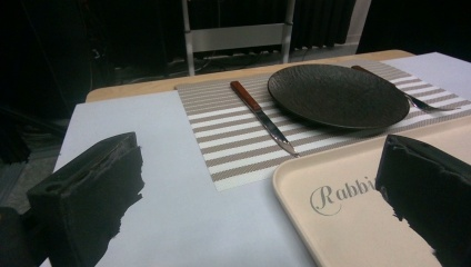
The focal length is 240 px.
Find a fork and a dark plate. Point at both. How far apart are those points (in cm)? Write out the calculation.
Fork: pixel (419, 104), depth ≈ 38.7 cm
Dark plate: pixel (336, 96), depth ≈ 39.0 cm
Difference across the image ≈ 13.6 cm
Depth difference = 39.0 − 38.7 = 0.3 cm
Total distance = √(difference across the image² + depth difference²) = √(13.6² + 0.3²) = 13.6 cm
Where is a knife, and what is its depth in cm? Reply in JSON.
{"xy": [277, 136], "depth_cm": 31.5}
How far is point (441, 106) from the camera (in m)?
0.385
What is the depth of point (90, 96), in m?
0.450
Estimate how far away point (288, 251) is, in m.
0.196
